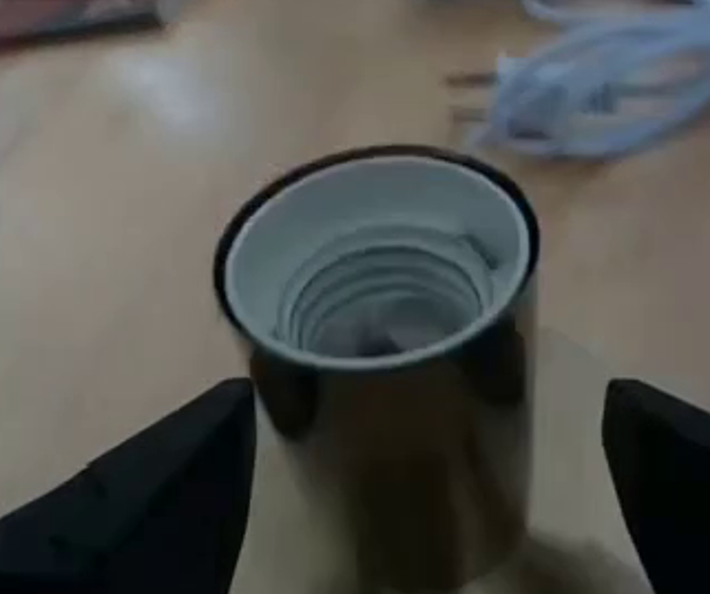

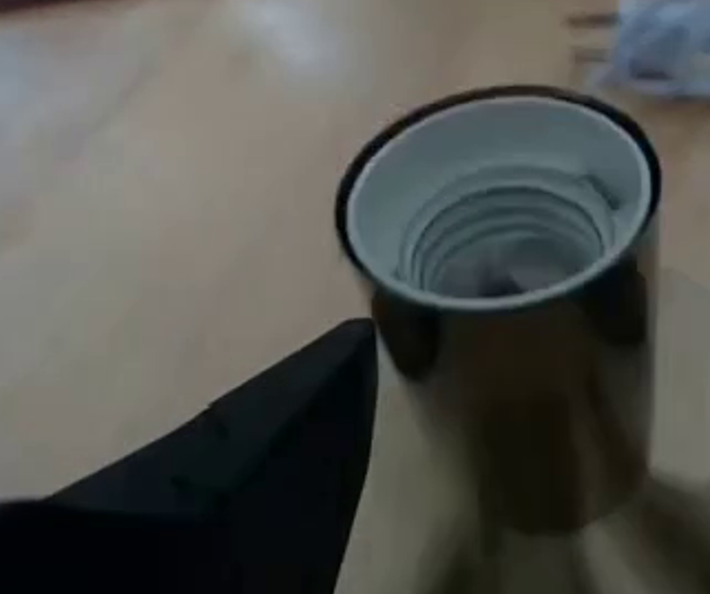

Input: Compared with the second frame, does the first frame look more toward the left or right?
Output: right
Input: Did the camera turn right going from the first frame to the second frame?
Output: no
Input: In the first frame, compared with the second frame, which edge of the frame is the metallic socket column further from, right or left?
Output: right
